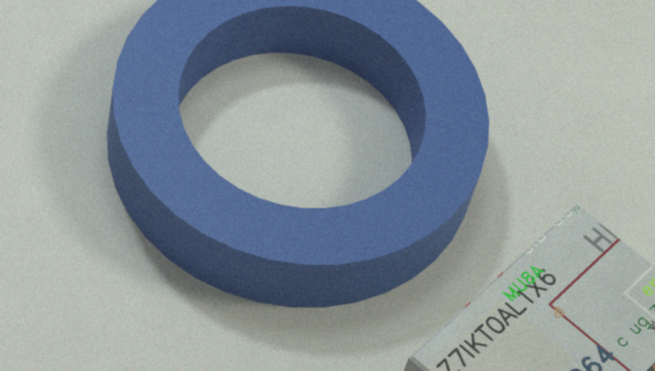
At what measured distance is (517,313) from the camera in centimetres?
55.0

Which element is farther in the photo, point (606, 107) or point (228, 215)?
point (606, 107)

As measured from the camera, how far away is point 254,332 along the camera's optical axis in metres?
0.671

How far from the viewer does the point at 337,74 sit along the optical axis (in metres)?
0.730

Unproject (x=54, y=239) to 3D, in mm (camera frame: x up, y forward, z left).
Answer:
(-16, 679, 81)

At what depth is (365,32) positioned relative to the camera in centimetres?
71.4

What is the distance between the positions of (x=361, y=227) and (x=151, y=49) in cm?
8.7

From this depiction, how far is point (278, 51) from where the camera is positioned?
2.397ft

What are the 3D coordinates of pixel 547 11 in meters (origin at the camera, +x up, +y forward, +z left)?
(0.058, 0.759, -0.073)

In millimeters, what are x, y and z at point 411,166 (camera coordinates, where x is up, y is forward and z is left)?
(6, 684, -25)

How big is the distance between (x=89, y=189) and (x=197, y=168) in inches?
1.54

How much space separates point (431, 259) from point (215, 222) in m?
0.071

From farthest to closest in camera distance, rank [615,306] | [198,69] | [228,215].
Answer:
1. [198,69]
2. [228,215]
3. [615,306]

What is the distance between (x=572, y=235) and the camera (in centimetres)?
56.5

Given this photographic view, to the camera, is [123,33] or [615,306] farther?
[123,33]

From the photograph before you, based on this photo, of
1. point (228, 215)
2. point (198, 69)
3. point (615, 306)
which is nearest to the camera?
point (615, 306)

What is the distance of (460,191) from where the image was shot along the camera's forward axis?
68.2 cm

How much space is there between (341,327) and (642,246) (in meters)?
0.103

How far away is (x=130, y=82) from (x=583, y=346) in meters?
0.197

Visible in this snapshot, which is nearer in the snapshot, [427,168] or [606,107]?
[427,168]

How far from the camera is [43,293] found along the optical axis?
2.191ft

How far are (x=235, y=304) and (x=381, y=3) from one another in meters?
0.111

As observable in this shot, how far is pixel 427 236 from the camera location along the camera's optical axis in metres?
0.671
